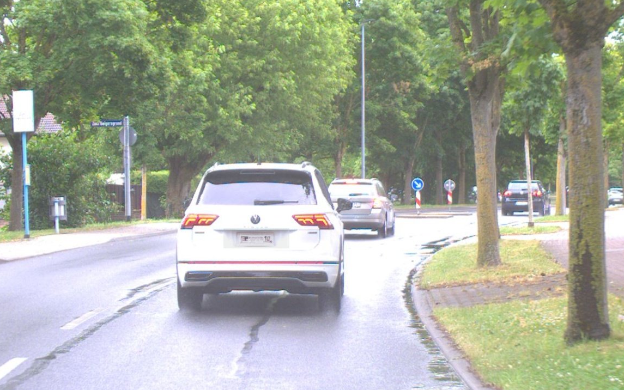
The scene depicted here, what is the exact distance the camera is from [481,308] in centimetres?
2119

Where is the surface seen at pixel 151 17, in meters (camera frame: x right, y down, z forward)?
(-3.88, -4.27, 44.99)

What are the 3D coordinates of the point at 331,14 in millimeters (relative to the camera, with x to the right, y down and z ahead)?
(779, -7277, 76068)

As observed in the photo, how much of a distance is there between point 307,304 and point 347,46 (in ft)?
192

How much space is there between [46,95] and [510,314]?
2375 centimetres

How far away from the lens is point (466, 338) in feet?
56.9

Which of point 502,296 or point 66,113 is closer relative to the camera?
point 502,296

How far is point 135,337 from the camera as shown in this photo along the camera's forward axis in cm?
1774

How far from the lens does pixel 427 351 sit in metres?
16.7

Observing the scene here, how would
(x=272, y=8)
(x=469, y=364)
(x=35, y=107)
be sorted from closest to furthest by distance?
(x=469, y=364), (x=35, y=107), (x=272, y=8)

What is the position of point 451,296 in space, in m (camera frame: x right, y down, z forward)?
(1.77, 1.28, 23.87)

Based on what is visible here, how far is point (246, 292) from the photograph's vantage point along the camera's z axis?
63.8ft

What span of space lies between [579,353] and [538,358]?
0.49 metres

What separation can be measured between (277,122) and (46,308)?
185 ft

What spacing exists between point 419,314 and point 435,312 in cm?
24

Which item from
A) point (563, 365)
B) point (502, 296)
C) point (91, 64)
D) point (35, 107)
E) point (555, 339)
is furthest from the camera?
point (91, 64)

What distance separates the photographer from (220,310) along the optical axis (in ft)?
64.3

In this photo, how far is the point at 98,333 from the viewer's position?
60.5 ft

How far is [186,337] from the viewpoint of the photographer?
17.9 meters

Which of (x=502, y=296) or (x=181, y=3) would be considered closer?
(x=502, y=296)

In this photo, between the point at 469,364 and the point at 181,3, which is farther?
the point at 181,3

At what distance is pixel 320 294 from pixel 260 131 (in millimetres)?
57877

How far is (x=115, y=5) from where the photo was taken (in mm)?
45077
